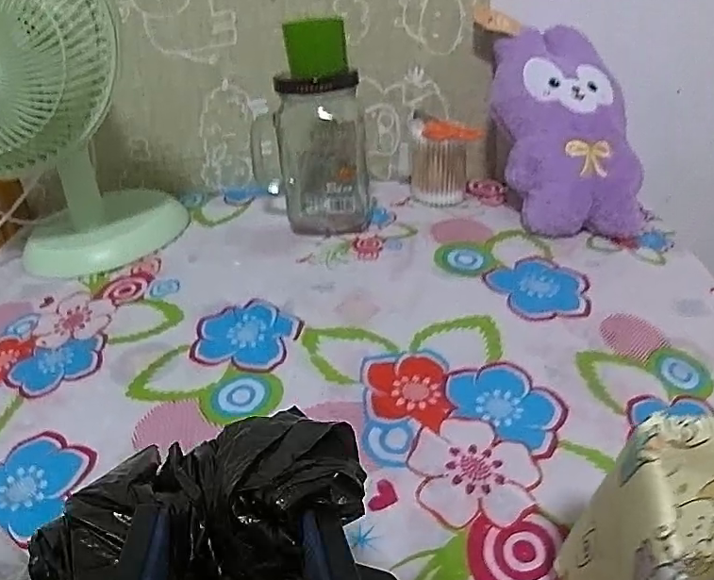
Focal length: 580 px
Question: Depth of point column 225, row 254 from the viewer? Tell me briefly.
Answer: 19.4 inches, roughly.

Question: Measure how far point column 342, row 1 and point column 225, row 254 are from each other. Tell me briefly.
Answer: About 11.4 inches, straight-line.

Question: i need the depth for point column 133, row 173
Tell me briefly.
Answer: Estimated at 24.7 inches.

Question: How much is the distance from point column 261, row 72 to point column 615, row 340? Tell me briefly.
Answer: Around 16.9 inches, point to point.

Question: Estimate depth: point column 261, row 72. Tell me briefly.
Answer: Around 22.8 inches.

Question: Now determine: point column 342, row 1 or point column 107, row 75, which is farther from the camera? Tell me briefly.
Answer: Point column 342, row 1 is farther.

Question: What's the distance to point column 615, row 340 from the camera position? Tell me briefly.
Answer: The depth is 14.5 inches.

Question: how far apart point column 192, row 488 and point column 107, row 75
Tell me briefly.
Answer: It comes to 14.8 inches.

